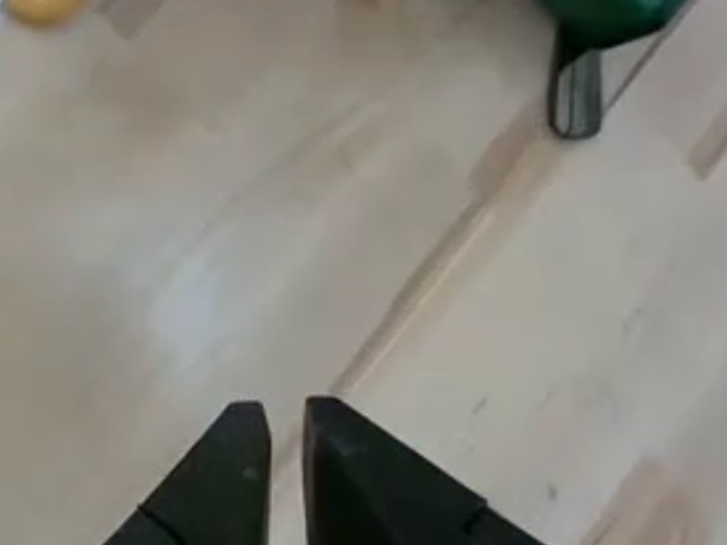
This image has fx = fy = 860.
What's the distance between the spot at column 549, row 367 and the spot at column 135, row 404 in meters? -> 0.131
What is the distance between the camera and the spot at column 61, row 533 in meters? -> 0.209
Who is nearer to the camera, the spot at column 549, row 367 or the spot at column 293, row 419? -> spot at column 293, row 419
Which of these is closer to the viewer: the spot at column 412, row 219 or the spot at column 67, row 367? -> spot at column 67, row 367
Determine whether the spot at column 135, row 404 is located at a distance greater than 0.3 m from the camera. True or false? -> False.
